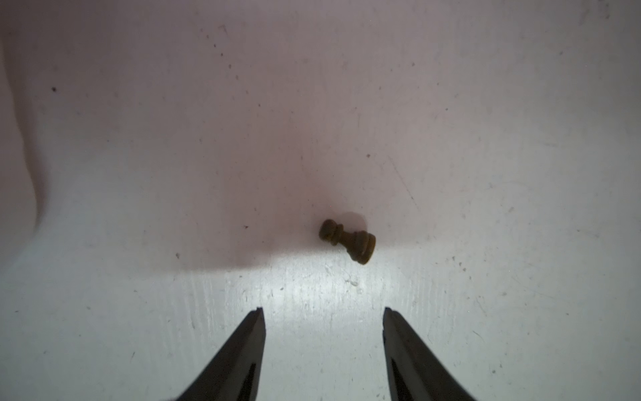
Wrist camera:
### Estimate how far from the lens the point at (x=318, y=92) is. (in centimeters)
Approximately 10.3 centimeters.

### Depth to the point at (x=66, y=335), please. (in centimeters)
Approximately 11.0 centimeters.

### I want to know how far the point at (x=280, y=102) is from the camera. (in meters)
Approximately 0.102 meters.

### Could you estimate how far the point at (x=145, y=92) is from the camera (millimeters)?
Approximately 94 millimeters.

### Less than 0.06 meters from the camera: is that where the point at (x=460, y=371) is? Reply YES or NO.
NO.

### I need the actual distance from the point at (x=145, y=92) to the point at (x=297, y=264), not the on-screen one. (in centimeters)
Approximately 10.0 centimeters.

